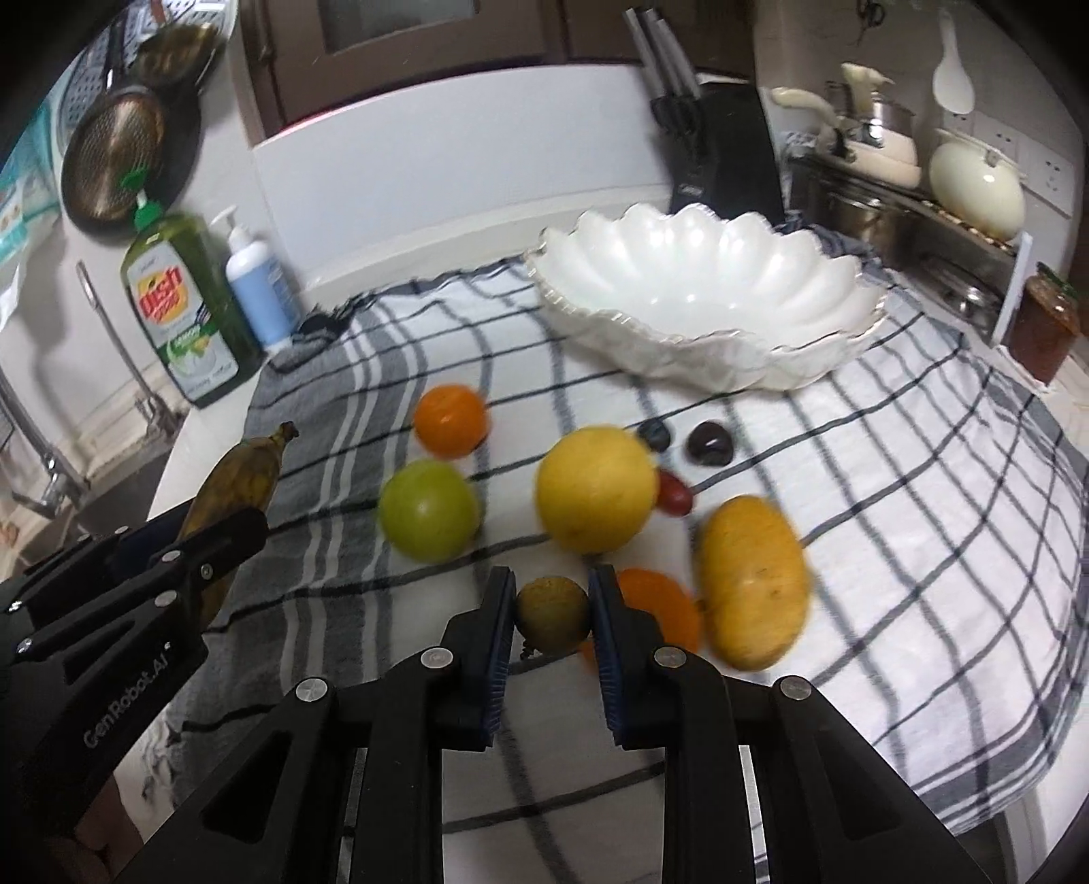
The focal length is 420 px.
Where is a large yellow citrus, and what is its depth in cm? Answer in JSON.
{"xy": [595, 495], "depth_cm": 16.6}
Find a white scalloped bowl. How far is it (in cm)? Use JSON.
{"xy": [701, 299], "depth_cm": 34.7}
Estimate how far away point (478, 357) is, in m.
0.325
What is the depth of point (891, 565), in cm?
16.5
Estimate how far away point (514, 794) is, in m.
0.128
